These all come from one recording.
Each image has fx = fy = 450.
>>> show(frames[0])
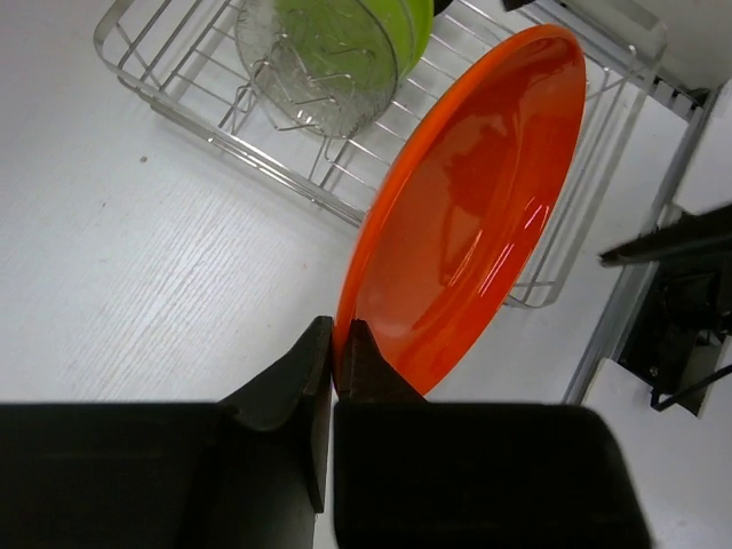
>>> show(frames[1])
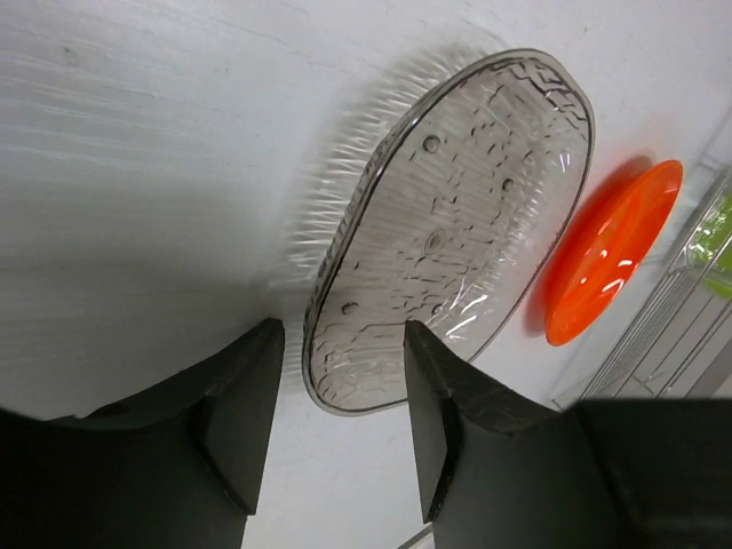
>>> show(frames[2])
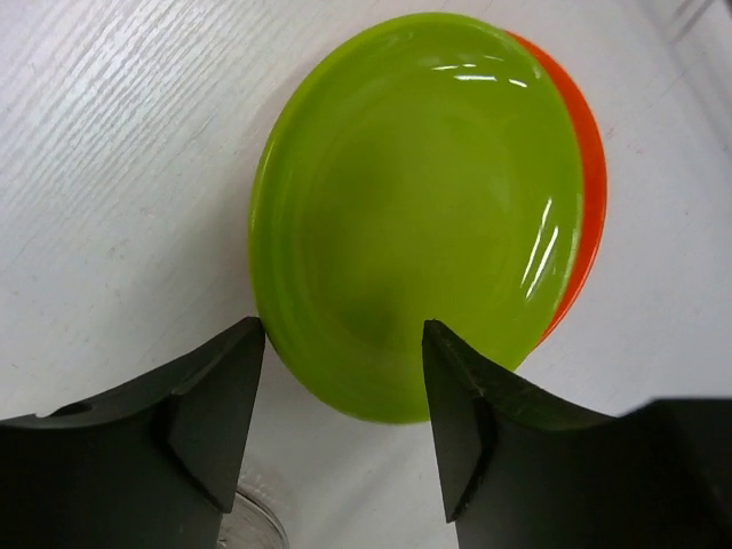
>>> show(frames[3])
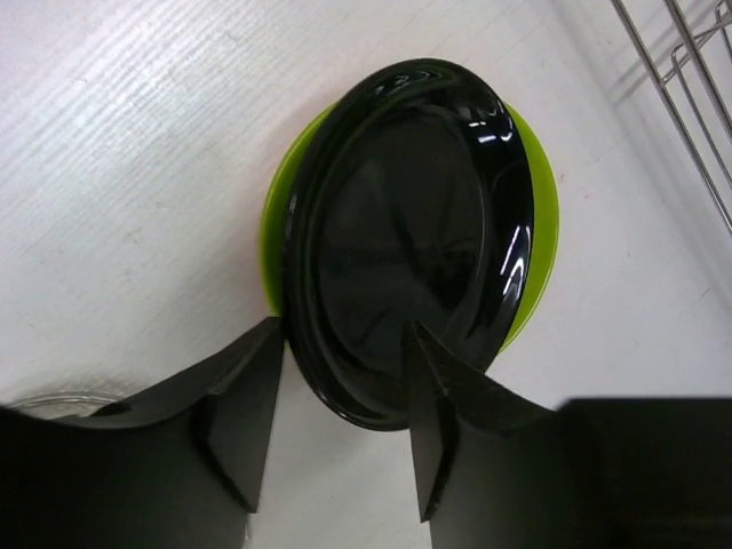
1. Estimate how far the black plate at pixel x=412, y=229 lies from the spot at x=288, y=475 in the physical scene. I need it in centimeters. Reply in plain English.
The distance separating the spot at x=288, y=475 and the black plate at pixel x=412, y=229 is roughly 15.2 cm.
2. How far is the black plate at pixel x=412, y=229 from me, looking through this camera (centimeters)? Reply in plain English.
In camera coordinates, the black plate at pixel x=412, y=229 has a depth of 20.0 cm.
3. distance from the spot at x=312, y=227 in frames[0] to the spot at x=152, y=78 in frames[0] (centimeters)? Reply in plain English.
Straight-line distance, the spot at x=312, y=227 in frames[0] to the spot at x=152, y=78 in frames[0]: 21.0 cm.
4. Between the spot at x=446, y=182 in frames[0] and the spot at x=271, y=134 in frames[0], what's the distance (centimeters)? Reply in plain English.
In the real scene, the spot at x=446, y=182 in frames[0] and the spot at x=271, y=134 in frames[0] are separated by 31.5 cm, point to point.
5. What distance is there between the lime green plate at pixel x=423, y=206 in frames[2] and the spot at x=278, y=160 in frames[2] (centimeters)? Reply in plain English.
Going straight from the lime green plate at pixel x=423, y=206 in frames[2] to the spot at x=278, y=160 in frames[2] covers 6.0 cm.
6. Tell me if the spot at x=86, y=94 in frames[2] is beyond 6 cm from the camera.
Yes.
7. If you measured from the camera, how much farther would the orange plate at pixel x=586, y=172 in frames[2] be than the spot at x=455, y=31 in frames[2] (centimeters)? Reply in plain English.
How much farther the orange plate at pixel x=586, y=172 in frames[2] is than the spot at x=455, y=31 in frames[2] from the camera: 3.8 cm.
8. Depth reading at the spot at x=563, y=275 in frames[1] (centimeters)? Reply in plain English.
The spot at x=563, y=275 in frames[1] appears at a camera distance of 28.8 cm.
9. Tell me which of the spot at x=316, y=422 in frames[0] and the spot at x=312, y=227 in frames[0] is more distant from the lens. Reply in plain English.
For the spot at x=316, y=422 in frames[0] versus the spot at x=312, y=227 in frames[0], the deeper object is the spot at x=312, y=227 in frames[0].
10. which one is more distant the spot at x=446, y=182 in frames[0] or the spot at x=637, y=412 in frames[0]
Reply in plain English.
Between the spot at x=446, y=182 in frames[0] and the spot at x=637, y=412 in frames[0], the one lying at greater depth is the spot at x=637, y=412 in frames[0].
